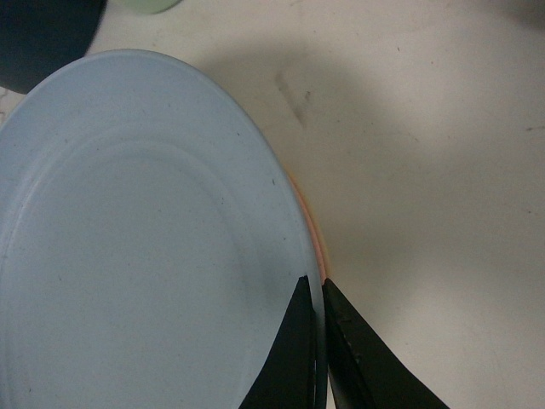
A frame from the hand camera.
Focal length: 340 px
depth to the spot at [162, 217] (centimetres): 13.9
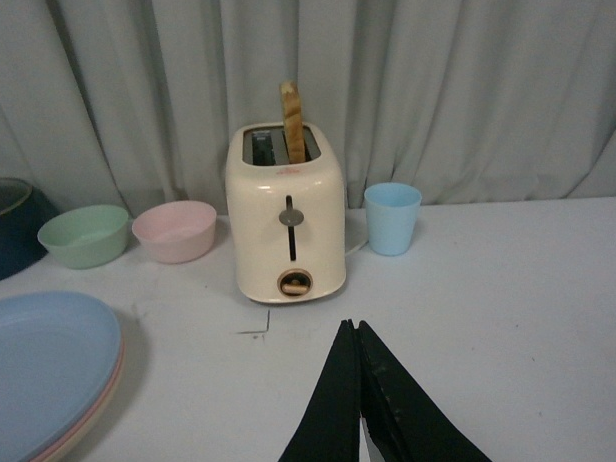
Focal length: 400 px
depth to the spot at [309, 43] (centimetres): 50.6
